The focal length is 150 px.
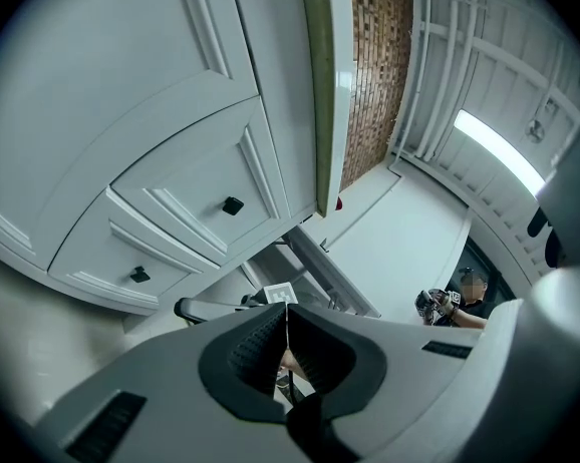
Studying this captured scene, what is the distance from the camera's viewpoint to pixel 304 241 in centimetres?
69.0

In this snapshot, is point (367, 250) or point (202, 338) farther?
point (367, 250)

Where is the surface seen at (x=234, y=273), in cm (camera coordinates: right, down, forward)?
(-25.8, 19.4, 67.1)

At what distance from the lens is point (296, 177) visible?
0.300 meters

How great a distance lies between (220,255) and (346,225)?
1.177 meters

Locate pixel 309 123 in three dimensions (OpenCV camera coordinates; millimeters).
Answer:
(33, -183, 223)

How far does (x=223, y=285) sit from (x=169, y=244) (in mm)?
506

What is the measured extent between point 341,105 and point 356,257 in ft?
3.725

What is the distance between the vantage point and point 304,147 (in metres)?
0.256

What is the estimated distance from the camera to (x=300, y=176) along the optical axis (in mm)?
304

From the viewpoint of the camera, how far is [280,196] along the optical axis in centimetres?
30.5

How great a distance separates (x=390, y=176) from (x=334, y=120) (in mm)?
1715

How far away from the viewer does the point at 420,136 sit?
4.295 feet

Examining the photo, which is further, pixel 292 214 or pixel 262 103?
pixel 292 214

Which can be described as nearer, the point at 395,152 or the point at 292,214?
the point at 292,214

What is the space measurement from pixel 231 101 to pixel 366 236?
1311 millimetres

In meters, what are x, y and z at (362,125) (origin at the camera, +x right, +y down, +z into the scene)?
(0.564, -0.822, 0.960)

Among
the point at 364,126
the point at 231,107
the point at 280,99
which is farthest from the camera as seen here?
the point at 364,126

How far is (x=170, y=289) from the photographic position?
0.957 feet

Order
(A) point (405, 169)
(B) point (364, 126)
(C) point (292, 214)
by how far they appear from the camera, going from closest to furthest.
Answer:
(C) point (292, 214)
(B) point (364, 126)
(A) point (405, 169)

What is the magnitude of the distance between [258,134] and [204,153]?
78mm

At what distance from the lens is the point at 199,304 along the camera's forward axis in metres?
0.171

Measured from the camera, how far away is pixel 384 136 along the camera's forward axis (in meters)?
1.261
